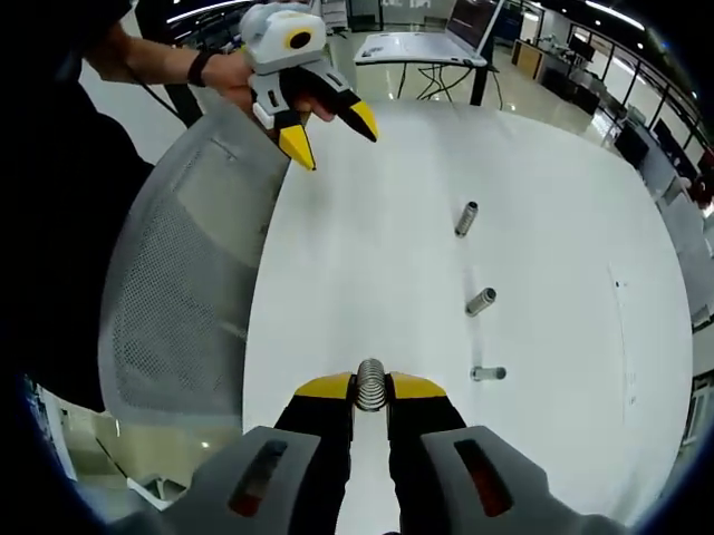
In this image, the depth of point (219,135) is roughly 0.263 m.
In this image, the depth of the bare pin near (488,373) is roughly 0.187 m.
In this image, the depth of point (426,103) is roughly 0.451 m.
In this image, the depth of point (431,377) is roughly 0.226 m.
